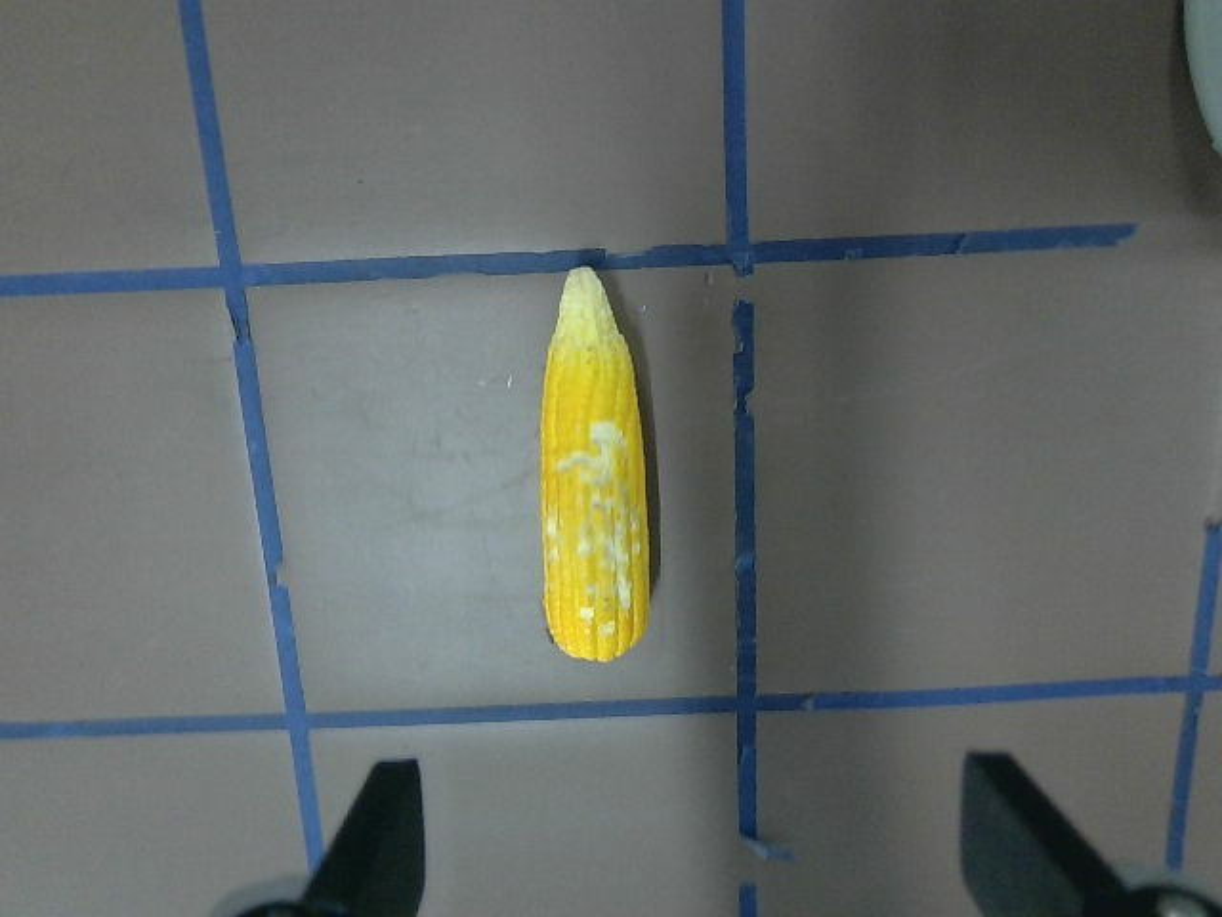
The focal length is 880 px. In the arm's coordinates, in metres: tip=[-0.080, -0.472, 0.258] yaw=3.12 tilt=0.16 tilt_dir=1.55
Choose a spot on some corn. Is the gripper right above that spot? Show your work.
Corn: at (592, 453)
Where the gripper would land: (642, 438)
Error right in the image ≈ -0.022 m
Error up in the image ≈ -0.003 m
Image right, in the arm's axes = (cos(yaw), sin(yaw)) = (cos(3.12), sin(3.12)) = (-1.000, 0.022)
Image up, in the arm's axes = (-sin(yaw), cos(yaw)) = (-0.022, -1.000)
Move = error right * image right + error up * image up = -0.022 * (-1.000, 0.022) + (-0.003) * (-0.022, -1.000) = (0.022, 0.003) m
New position = tip + move = (-0.080, -0.472) + (0.022, 0.003) = (-0.058, -0.469) m
Distance to move = sqrt(0.022^2 + 0.003^2) = 0.022 m
Lined up (within 0.02 m)? 0.022 >= 0.02, so no
